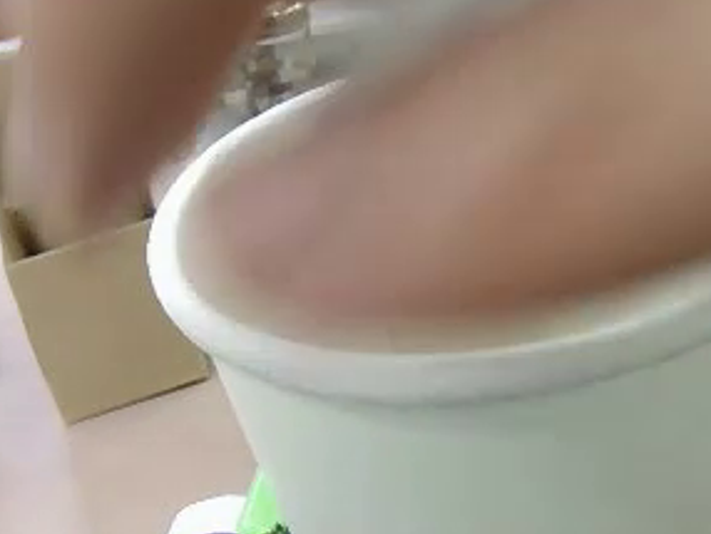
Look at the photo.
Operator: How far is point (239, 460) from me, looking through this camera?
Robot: about 16.0 inches
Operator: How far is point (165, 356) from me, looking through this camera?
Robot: about 18.2 inches
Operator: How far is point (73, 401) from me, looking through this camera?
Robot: about 17.9 inches
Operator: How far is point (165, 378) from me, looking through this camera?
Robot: about 18.5 inches
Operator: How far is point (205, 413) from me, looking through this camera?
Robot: about 17.5 inches
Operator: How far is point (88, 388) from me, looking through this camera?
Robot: about 17.9 inches
